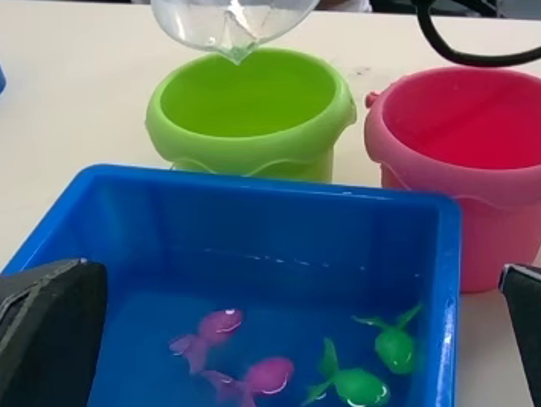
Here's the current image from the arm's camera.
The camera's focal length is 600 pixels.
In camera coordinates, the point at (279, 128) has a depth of 407 millimeters.
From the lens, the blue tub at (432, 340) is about 226 millimeters away.
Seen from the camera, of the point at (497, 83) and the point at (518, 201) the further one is the point at (497, 83).
